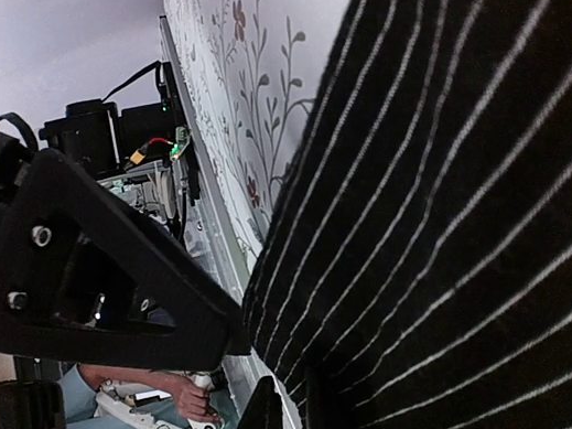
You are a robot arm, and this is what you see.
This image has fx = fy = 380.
Prompt: What is the Euclidean distance between the spot at (248, 84) and the spot at (217, 315)? I need it in cm.
Response: 9.4 centimeters.

Prompt: Are the camera and the spot at (217, 315) less than 5 centimeters apart? Reply YES or NO.
Response: NO.

Prompt: Please compare the spot at (125, 360) and the spot at (143, 39) and say which is nearer to the camera.
Response: The spot at (125, 360).

Prompt: Measure how far the spot at (125, 360) and the spot at (33, 52) are from each other. I need it in cm.
Response: 58.4 centimeters.

Prompt: Please estimate how far the spot at (133, 64) lies from the spot at (325, 27). I need it in cm.
Response: 58.2 centimeters.

Prompt: Tell me the distance from the camera to the spot at (133, 64). I need it in cm.
Response: 55.8 centimeters.

Prompt: the depth at the spot at (248, 84)? I need it in cm.
Response: 14.7 centimeters.

Prompt: Is it the case that the spot at (33, 52) is closer to the camera than the spot at (325, 27)? Reply YES or NO.
Response: NO.

